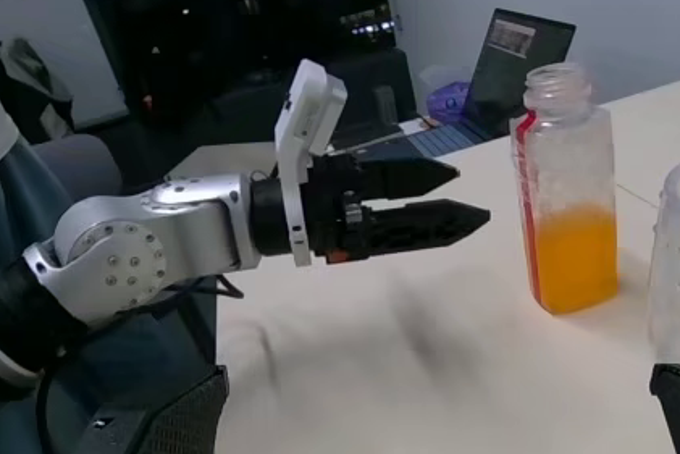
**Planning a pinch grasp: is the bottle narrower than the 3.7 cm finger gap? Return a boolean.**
false

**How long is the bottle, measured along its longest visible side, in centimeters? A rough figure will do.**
16

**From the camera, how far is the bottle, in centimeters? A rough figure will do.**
37

